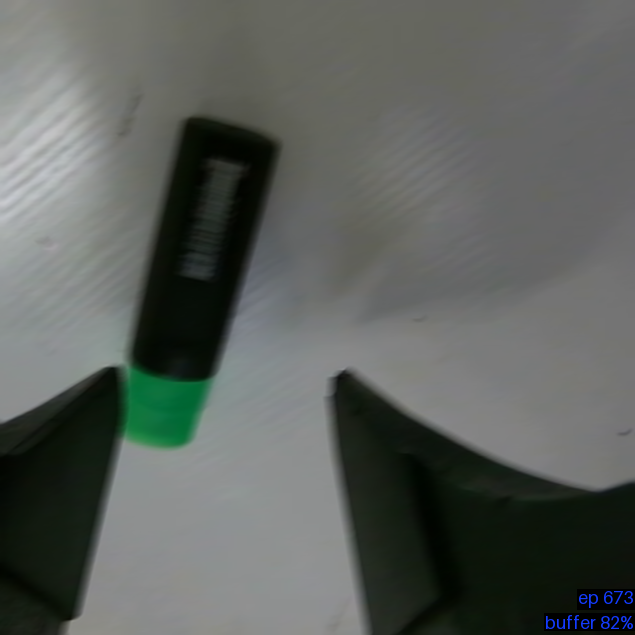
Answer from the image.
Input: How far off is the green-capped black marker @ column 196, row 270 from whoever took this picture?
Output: 13.8 cm
